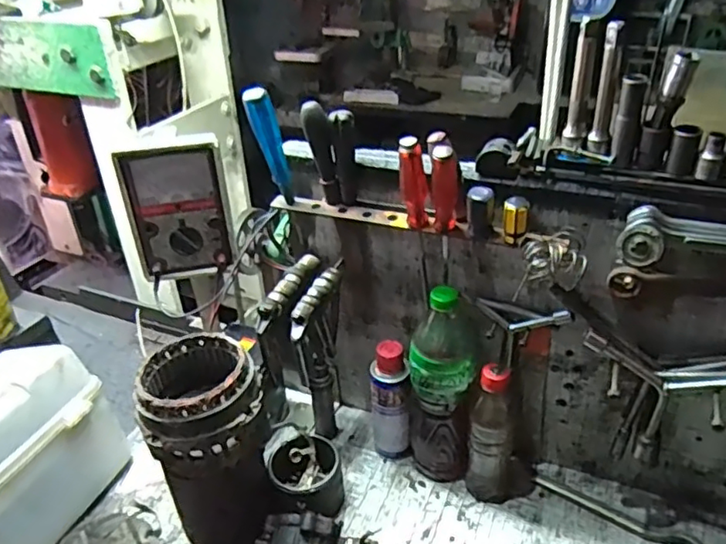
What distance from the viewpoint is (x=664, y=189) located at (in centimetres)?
55.0

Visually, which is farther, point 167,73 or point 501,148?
point 167,73

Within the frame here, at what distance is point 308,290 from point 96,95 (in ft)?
2.036

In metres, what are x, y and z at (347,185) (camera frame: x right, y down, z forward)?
(-0.017, -0.095, 0.666)

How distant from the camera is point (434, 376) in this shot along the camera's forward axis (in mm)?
684

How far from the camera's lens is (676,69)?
489 millimetres

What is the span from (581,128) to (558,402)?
0.339 meters

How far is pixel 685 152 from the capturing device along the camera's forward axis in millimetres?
517

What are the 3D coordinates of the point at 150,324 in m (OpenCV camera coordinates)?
(-0.390, 0.096, 1.117)

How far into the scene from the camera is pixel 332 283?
28.10 inches

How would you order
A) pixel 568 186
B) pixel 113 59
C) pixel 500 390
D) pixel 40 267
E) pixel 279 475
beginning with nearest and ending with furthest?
1. pixel 568 186
2. pixel 500 390
3. pixel 279 475
4. pixel 113 59
5. pixel 40 267

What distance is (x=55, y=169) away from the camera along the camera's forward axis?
1.407 meters

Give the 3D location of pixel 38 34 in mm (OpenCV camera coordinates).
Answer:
(-546, -399, 1019)

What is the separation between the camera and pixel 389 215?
2.141ft

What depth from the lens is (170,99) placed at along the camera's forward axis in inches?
57.51

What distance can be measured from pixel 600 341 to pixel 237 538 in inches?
18.31

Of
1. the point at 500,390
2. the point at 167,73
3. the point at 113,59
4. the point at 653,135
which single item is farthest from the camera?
the point at 167,73

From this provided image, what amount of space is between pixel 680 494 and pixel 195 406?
579mm

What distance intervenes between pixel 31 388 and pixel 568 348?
62.8 cm

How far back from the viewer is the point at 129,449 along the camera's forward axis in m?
0.836

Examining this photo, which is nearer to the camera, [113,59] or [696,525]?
[696,525]

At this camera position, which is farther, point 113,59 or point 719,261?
point 113,59

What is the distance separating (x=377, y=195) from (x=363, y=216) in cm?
3.1
